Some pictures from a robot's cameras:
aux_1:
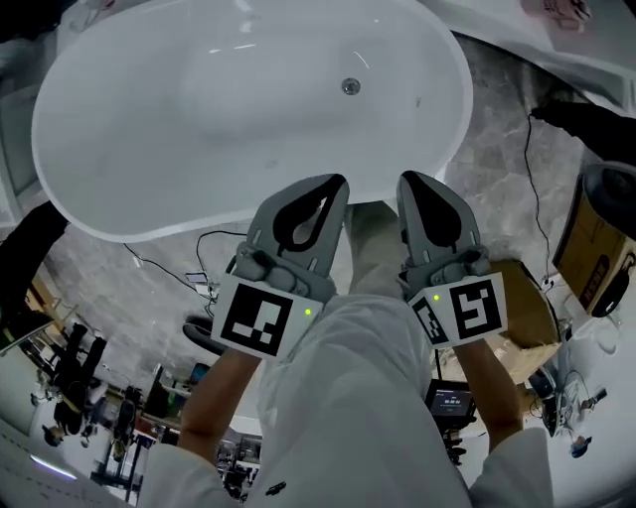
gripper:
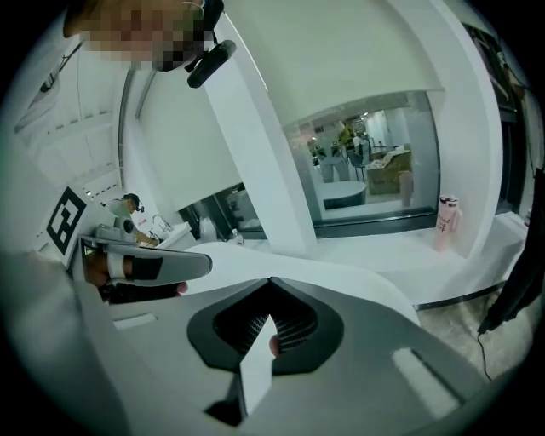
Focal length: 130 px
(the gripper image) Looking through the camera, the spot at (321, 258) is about 0.659 m away.
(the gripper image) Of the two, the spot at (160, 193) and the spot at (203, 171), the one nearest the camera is the spot at (203, 171).
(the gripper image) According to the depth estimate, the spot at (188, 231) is 1.075 m from the camera.
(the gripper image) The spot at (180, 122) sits 0.704 m from the camera.
